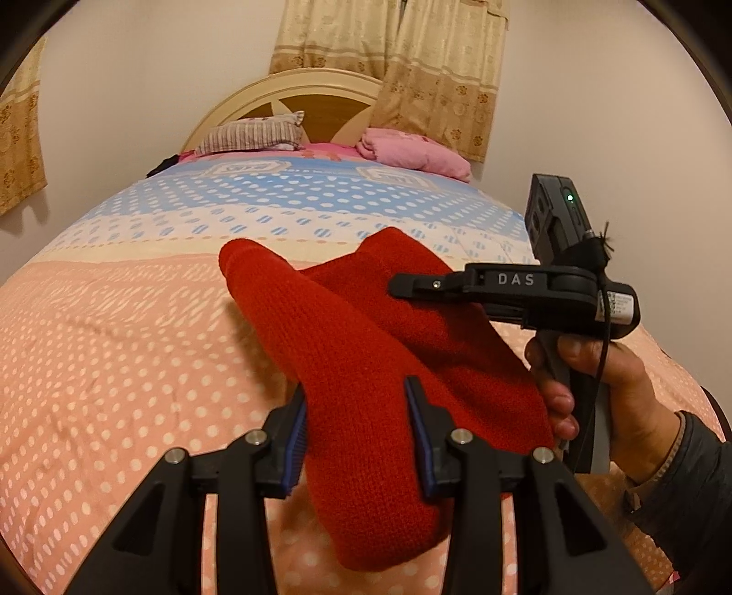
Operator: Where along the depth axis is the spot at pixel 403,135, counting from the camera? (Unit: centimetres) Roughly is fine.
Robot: about 142 cm
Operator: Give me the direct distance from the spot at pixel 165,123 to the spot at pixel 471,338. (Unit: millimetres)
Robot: about 2279 mm
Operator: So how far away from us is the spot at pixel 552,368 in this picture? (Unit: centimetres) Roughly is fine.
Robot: about 15 cm
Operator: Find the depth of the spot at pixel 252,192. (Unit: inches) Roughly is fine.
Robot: about 25 in
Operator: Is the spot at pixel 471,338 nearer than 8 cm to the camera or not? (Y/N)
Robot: N
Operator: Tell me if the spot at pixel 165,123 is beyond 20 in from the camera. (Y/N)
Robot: Y
